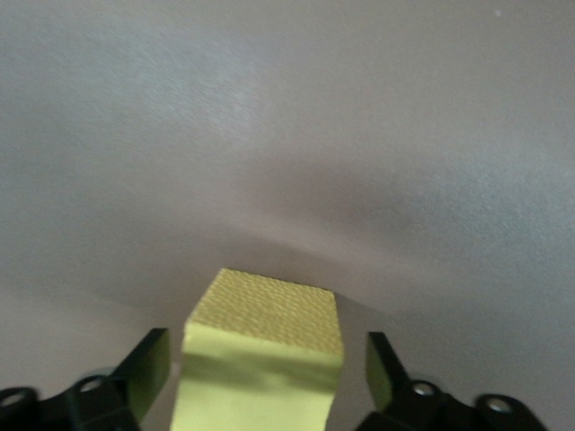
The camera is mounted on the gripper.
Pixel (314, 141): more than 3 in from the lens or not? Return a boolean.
True
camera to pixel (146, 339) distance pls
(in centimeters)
13.8 cm.
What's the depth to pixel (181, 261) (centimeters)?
18.6 cm.
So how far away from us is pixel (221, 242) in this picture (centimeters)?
18.3 cm.
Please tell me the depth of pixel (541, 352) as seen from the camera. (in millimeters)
187 mm.
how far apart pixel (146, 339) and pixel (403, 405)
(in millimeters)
98 mm.
